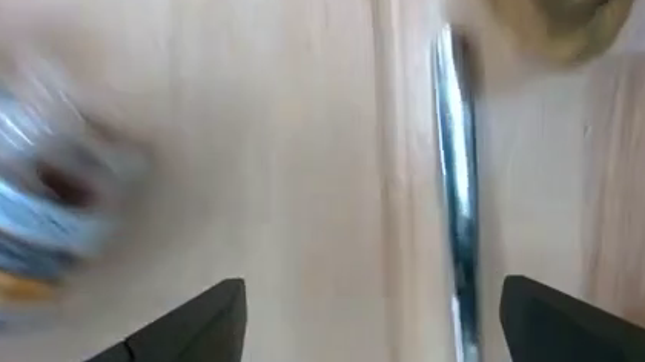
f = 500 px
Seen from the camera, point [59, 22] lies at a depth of 142 millimeters.
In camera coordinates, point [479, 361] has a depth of 142 millimeters.
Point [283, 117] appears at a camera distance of 141 millimeters.
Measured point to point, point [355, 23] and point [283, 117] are 32 millimeters apart.
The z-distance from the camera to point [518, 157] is 139 millimeters.
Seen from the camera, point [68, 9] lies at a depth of 141 millimeters.
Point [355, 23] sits 139 millimeters from the camera.
